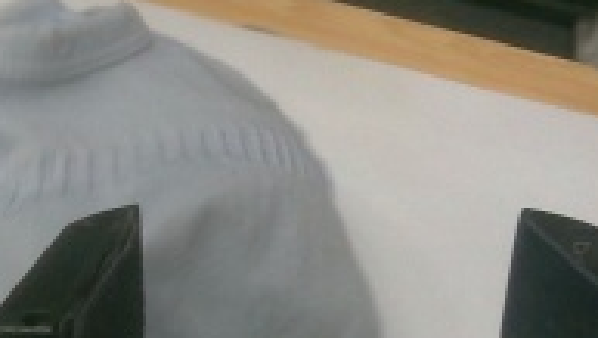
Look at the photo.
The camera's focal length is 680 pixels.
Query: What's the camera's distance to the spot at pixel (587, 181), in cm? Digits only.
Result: 37.3
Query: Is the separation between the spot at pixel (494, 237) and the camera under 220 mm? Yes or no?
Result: No.
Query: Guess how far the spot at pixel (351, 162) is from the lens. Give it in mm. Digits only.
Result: 357
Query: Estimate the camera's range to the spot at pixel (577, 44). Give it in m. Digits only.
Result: 1.743
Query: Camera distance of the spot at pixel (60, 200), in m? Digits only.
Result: 0.196
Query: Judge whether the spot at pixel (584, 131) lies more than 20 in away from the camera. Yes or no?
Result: No.
